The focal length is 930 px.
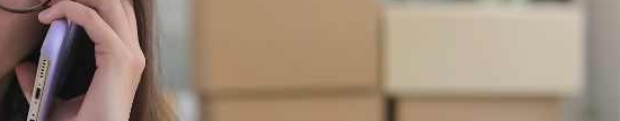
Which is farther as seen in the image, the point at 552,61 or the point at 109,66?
the point at 552,61

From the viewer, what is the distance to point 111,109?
714 millimetres

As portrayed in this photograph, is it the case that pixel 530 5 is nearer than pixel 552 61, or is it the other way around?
pixel 552 61

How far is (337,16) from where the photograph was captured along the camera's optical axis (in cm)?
213

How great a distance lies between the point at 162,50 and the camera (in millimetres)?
949

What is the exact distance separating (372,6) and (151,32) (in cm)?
133

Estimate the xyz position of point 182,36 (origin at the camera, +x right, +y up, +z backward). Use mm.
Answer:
(-400, 74, -2894)

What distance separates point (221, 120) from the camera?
84.6 inches

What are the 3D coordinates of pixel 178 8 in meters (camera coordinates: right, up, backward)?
(-0.41, 0.16, -2.88)

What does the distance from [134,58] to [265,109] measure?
55.5 inches

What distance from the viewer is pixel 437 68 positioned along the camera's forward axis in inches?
86.1

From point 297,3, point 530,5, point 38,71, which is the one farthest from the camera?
point 530,5

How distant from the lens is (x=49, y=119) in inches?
30.5

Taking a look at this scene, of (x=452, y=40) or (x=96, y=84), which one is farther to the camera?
(x=452, y=40)

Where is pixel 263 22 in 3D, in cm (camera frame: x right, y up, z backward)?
(-11, 9, -211)

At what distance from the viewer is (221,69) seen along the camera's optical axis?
213 cm

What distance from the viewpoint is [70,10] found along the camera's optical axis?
72 centimetres

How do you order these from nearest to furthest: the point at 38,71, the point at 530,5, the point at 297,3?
the point at 38,71 → the point at 297,3 → the point at 530,5

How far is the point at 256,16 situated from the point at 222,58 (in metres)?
0.12

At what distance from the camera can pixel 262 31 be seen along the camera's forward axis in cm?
211

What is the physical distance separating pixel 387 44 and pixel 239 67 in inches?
13.5

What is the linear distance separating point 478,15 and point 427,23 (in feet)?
0.39

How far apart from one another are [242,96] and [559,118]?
74cm
